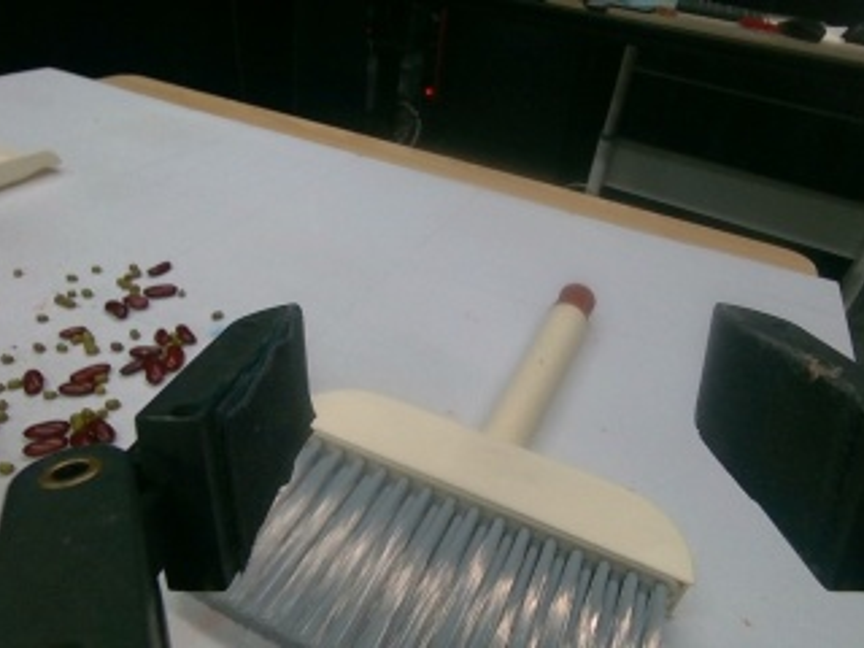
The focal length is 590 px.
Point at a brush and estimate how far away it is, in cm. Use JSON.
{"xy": [444, 541], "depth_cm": 20.7}
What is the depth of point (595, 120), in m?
1.718
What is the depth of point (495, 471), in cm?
22.4
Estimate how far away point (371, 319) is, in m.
0.331
